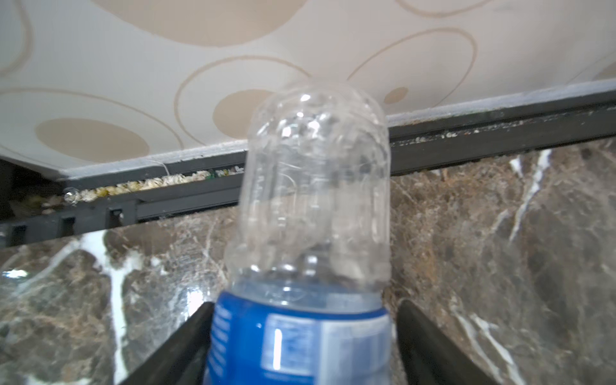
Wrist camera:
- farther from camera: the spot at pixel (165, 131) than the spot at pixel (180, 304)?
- Yep
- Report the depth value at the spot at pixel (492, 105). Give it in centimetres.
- It's about 19.9 centimetres away.
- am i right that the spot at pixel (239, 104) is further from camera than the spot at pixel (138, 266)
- Yep
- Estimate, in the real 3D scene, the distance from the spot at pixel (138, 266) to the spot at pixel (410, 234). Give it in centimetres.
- My estimate is 15.2 centimetres.
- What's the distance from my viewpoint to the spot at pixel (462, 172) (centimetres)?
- Maybe 13.6 centimetres.
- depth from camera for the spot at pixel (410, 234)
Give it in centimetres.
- The depth is 12.5 centimetres.
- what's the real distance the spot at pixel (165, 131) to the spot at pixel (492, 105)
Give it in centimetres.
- My estimate is 27.9 centimetres.
